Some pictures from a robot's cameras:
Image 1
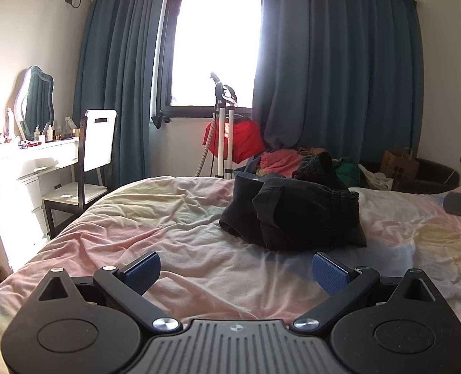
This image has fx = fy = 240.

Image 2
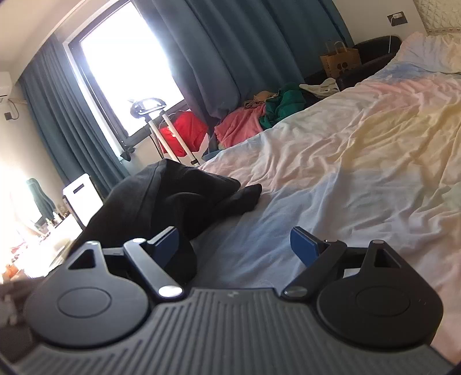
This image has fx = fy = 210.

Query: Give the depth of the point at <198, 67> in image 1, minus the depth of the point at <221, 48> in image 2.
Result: 363 millimetres.
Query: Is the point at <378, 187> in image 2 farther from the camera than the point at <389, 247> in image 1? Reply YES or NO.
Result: NO.
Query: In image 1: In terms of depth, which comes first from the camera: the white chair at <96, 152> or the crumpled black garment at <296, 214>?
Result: The crumpled black garment.
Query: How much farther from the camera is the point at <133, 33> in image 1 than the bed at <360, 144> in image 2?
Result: 1163 millimetres.
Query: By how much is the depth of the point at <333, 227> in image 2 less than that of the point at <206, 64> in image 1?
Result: 1545 millimetres.
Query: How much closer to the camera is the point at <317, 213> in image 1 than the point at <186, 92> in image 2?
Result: 1109 millimetres.
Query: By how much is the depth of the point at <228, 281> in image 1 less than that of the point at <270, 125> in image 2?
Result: 869 millimetres.
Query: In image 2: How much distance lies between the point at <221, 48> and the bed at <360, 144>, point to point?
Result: 1457 millimetres.
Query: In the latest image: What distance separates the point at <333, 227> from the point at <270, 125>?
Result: 1036 millimetres.
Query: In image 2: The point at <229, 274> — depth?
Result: 279 millimetres.
